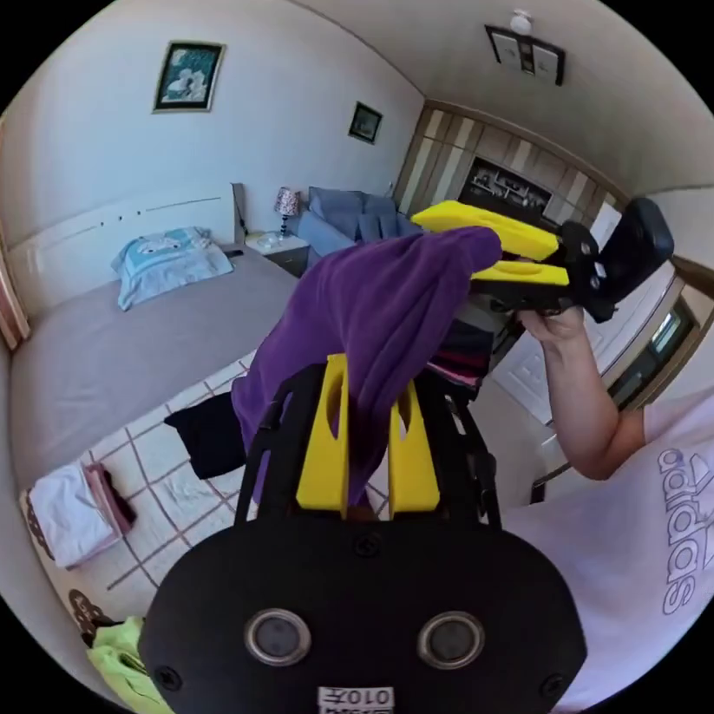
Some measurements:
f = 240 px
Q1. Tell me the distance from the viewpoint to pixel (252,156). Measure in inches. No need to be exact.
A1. approximately 62 in

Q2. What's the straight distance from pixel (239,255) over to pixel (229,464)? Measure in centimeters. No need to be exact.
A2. approximately 166 cm

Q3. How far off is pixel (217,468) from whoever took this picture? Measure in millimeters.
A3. approximately 634 mm

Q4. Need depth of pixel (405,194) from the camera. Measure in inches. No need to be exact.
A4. approximately 150 in

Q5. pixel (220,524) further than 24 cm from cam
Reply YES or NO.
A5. YES

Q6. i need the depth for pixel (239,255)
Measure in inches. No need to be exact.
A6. approximately 68 in

